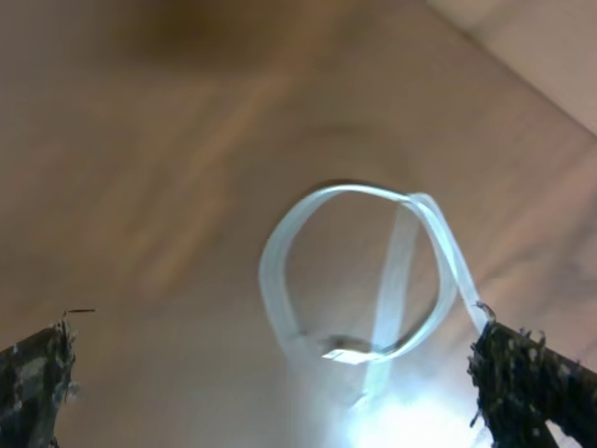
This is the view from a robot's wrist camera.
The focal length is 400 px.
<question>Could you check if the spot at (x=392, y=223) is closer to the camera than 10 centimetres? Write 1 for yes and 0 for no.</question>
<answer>0</answer>
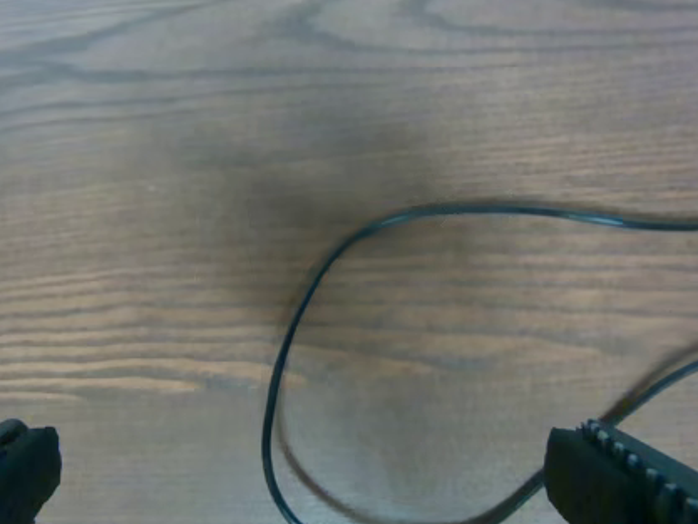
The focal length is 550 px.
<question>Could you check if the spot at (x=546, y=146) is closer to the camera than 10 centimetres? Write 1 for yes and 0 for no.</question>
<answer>0</answer>
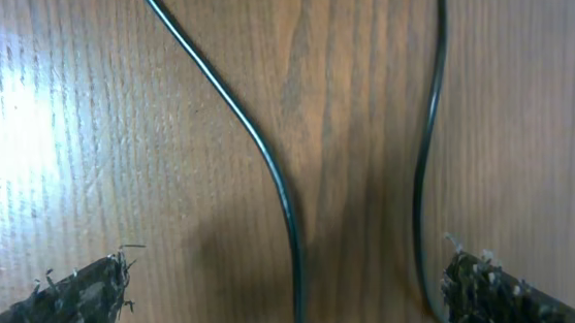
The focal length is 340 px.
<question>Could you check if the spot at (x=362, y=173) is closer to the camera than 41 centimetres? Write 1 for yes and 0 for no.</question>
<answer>1</answer>
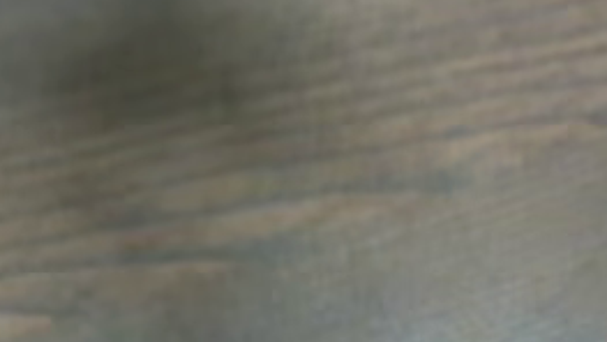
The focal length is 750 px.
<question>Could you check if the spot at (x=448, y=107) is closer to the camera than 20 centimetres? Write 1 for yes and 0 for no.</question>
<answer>0</answer>
